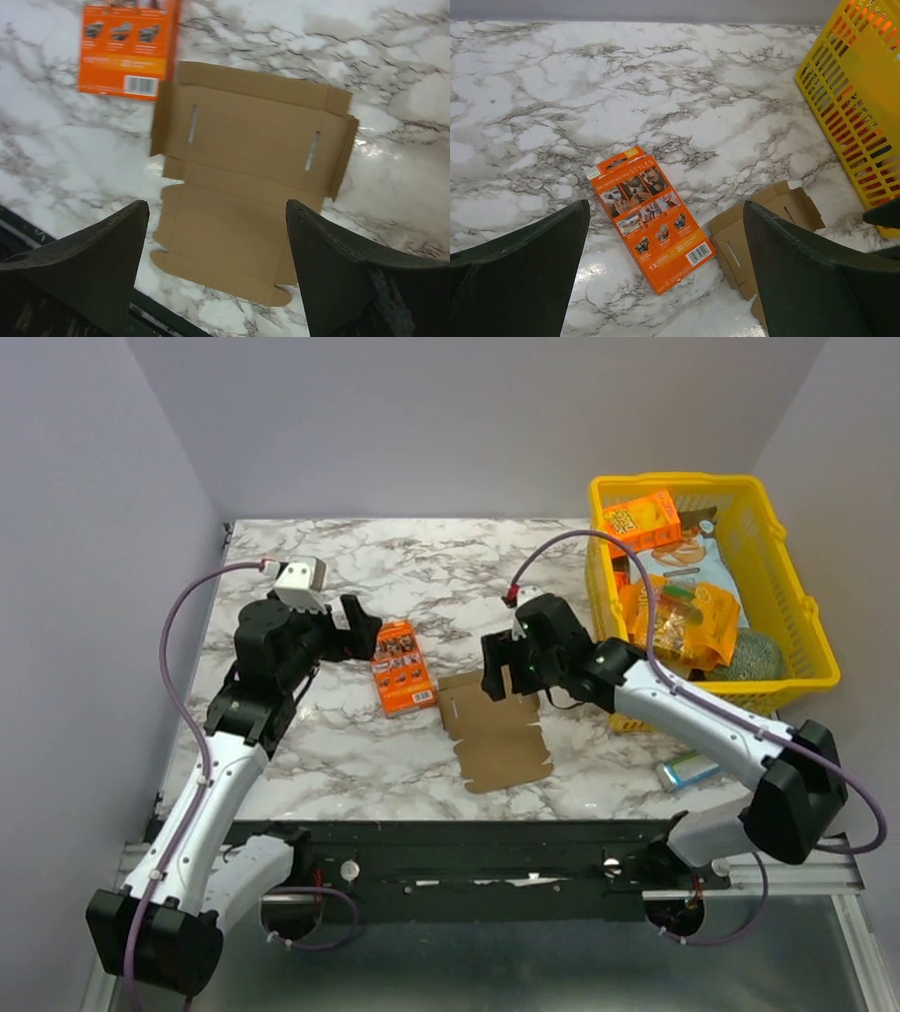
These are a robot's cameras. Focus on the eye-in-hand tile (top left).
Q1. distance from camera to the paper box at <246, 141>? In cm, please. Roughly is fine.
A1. About 29 centimetres.

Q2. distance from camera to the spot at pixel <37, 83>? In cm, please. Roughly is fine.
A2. About 33 centimetres.

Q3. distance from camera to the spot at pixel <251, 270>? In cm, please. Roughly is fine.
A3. About 30 centimetres.

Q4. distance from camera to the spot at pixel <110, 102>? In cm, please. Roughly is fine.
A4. About 31 centimetres.

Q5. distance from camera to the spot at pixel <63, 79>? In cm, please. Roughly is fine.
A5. About 32 centimetres.

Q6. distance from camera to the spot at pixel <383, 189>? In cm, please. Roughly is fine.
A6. About 26 centimetres.

